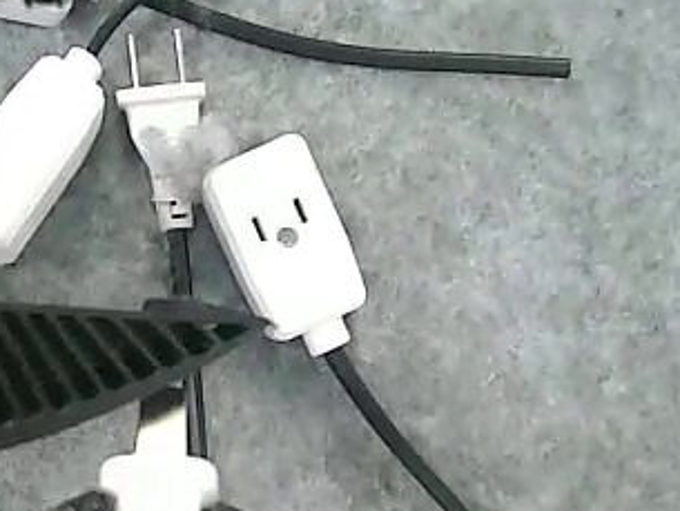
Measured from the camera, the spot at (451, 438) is 28.9cm away.
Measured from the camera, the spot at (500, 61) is 30.3cm away.
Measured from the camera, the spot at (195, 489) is 12.5cm away.
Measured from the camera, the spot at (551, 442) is 29.7cm away.
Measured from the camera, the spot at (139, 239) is 27.3cm away.
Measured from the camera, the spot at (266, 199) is 26.4cm away.
